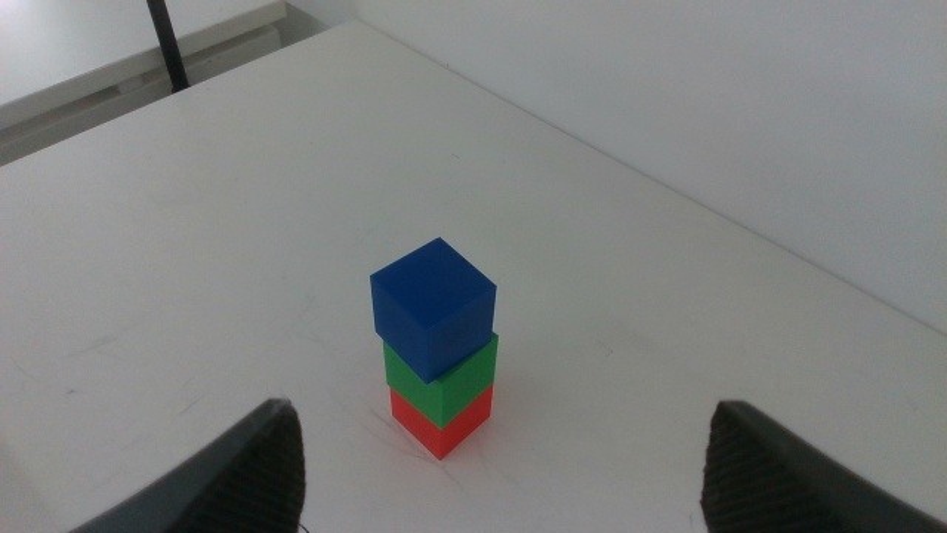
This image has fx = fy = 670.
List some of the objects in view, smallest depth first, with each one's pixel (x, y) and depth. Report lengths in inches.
- blue cube: [432, 307], 14.4 in
- green cube: [441, 400], 15.8 in

